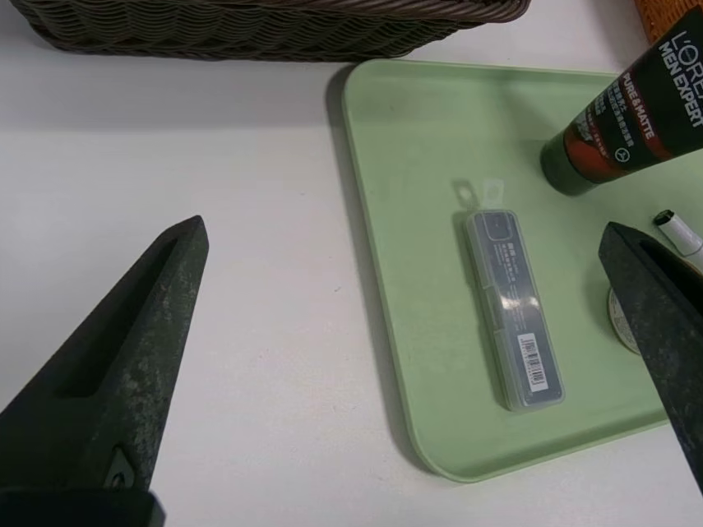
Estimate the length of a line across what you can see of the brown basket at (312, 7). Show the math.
Real size ≈ 26.3 cm
Edges: (16, 6), (526, 6)
Apparent size = 526 - 16 = 510 px
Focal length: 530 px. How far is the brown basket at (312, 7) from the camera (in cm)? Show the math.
Depth = focal length · real size / apparent size = 530 · 26.3 / 510 = 27.3 cm
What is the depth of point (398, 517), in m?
0.279
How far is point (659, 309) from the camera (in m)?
0.098
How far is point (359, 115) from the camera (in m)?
0.347
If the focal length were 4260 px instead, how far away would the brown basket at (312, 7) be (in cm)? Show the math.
Depth = focal length · real size / apparent size = 4260 · 26.3 / 510 = 219.7 cm
